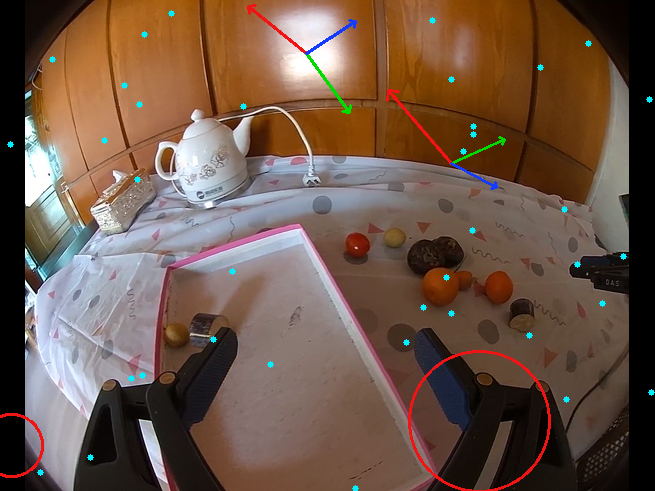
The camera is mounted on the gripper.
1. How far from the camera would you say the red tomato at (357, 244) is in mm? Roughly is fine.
Around 271 mm
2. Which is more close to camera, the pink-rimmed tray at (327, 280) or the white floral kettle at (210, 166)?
The pink-rimmed tray
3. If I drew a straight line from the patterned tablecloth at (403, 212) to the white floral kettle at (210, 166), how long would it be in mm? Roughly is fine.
Around 349 mm
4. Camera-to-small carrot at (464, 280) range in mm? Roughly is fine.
Around 231 mm
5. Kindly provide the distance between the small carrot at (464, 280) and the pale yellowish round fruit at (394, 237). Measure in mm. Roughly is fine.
Around 104 mm
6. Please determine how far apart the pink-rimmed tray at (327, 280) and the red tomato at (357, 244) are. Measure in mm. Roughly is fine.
Around 67 mm
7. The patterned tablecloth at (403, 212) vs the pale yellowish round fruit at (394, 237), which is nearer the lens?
The pale yellowish round fruit
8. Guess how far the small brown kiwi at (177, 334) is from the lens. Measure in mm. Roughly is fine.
Around 185 mm
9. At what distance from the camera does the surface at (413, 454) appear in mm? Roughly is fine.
Around 120 mm
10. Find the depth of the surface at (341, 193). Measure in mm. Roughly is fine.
Around 358 mm
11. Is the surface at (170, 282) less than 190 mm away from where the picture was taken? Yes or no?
No
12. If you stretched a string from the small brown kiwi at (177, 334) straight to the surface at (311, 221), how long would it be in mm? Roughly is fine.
Around 239 mm
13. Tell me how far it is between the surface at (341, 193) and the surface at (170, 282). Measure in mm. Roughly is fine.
Around 281 mm
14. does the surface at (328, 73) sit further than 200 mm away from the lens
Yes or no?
Yes
